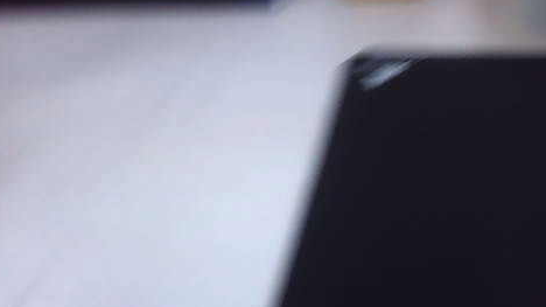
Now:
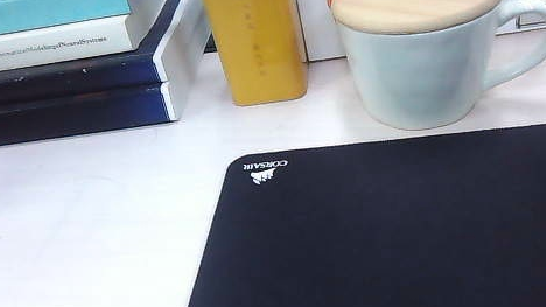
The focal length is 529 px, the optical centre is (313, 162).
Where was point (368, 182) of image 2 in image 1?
[508, 97]
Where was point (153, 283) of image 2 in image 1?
[265, 173]
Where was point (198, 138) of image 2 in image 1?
[308, 29]
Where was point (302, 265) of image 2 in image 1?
[433, 177]
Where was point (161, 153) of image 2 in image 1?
[268, 41]
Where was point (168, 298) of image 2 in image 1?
[282, 191]
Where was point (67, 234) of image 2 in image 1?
[171, 112]
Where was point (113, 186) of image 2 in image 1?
[218, 69]
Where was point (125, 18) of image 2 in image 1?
out of view
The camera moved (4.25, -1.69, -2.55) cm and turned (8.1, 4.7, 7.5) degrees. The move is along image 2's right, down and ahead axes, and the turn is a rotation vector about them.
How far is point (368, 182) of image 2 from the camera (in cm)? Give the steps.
Same point in image 1: (508, 97)
Lens distortion: small
With the camera's turn undone = (508, 97) rotated by (-8.1, -4.7, -7.5) degrees = (454, 151)
Parallax in x = 454 - 368 = 86 px
Pixels from centre = 454 - 313 = 141 px
Depth = (focal length * move right - pixels from centre * move ahead) / parallax = (529 * 4.25 - 141 * (-2.55)) / 86 = (2248.25 - (-359.55)) / 86 = 2607.8 / 86 = 30.3 cm
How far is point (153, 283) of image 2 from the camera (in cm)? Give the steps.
Same point in image 1: (265, 173)
Lens distortion: small
With the camera's turn undone = (265, 173) rotated by (-8.1, -4.7, -7.5) degrees = (227, 258)
Parallax in x = 227 - 153 = 74 px
Pixels from centre = 227 - 313 = -86 px
Depth = (focal length * move right - pixels from centre * move ahead) / parallax = (529 * 4.25 - (-86) * (-2.55)) / 74 = (2248.25 - 219.3) / 74 = 2028.95 / 74 = 27.4 cm
